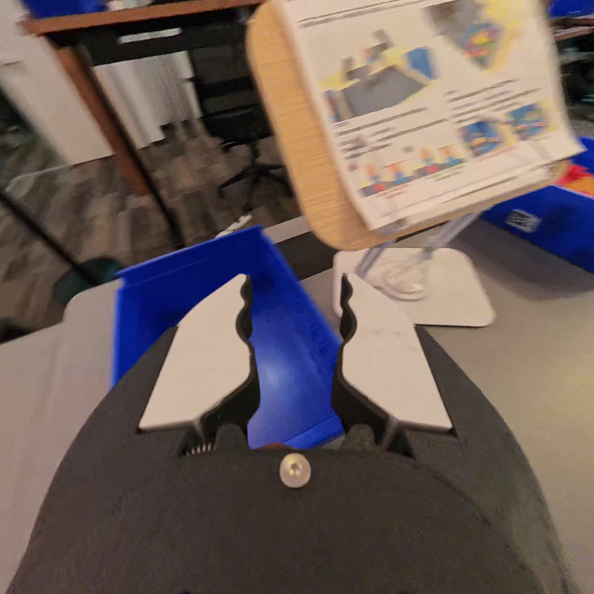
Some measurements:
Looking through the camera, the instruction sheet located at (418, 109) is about 0.25 metres away.
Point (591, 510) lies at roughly 0.22 metres from the camera.
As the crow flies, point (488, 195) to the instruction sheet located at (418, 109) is 0.11 metres.
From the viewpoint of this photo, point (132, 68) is 2.66 metres away.
